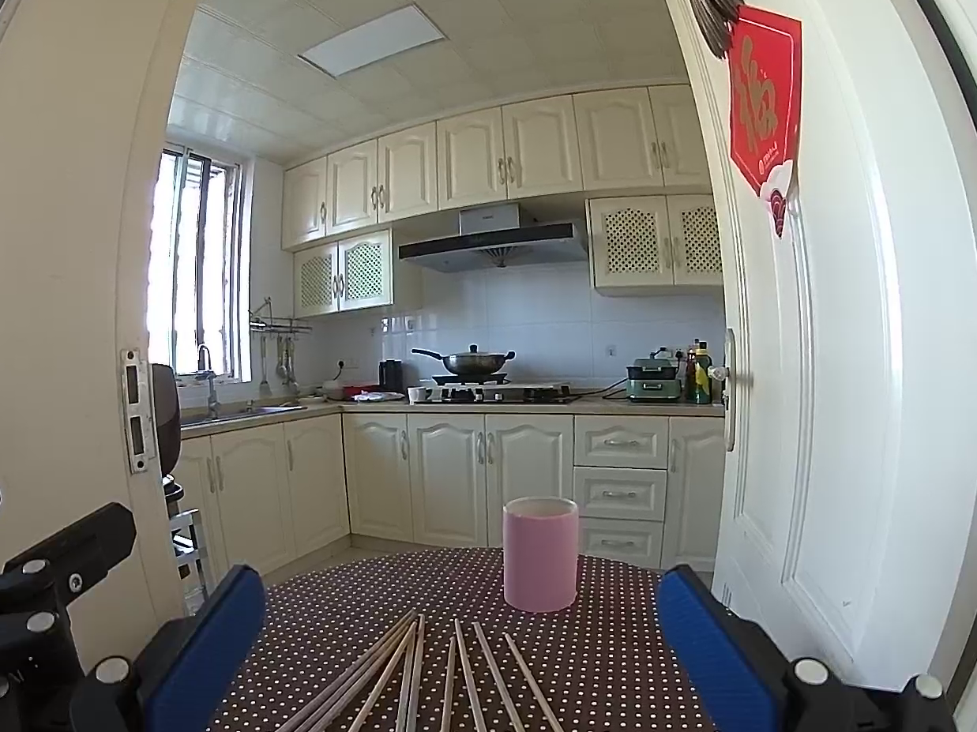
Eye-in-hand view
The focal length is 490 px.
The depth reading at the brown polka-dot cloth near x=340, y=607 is 52.1 cm.
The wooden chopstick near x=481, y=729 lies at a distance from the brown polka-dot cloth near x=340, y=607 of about 26.1 cm.
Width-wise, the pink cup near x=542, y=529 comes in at 7.8 cm.
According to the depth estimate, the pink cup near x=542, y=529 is 48.4 cm from the camera.
